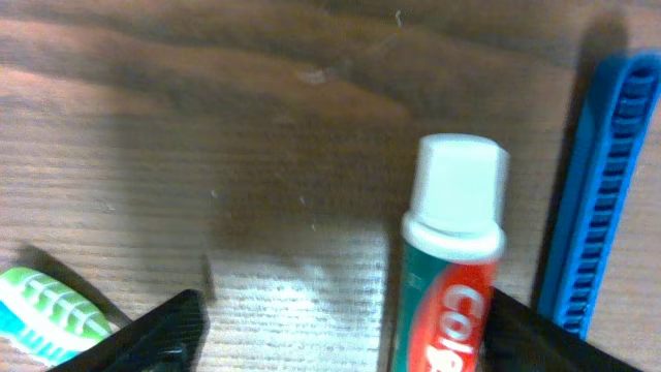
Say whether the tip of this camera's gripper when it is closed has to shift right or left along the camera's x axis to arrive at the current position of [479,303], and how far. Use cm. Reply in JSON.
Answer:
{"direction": "right", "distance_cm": 3.9}

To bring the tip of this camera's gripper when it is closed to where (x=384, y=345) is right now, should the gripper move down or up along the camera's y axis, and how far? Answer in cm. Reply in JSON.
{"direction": "down", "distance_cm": 1.8}

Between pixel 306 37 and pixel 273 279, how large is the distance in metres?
0.07

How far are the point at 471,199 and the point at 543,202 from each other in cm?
2.5

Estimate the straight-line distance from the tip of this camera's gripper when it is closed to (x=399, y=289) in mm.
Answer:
22

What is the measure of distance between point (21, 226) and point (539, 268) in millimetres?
155

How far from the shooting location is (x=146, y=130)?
0.293 feet

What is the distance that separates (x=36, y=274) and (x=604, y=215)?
158 millimetres

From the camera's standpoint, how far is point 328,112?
0.09 metres

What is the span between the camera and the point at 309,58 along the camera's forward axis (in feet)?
0.27

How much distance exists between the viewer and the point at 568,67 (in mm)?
83

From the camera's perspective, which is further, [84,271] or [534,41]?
[84,271]

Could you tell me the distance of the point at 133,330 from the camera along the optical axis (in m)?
0.07

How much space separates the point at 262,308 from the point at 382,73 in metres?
0.08

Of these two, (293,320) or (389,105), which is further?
(293,320)

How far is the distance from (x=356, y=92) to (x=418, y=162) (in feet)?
0.08

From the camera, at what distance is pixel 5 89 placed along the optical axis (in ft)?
0.28

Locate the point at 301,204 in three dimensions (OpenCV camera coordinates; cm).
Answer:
(-0.9, 0.5, 9.5)

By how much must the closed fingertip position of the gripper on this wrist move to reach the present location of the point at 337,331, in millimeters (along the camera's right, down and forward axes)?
(2, 12, 12)

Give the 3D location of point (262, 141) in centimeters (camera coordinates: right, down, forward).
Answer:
(-1.9, -1.2, 9.0)

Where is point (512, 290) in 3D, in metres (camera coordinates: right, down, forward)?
(0.055, 0.032, 0.102)

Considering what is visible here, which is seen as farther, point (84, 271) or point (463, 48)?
point (84, 271)

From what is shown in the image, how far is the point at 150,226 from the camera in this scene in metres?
0.10

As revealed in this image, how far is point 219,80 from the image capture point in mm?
85

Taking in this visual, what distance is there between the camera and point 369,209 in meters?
0.10
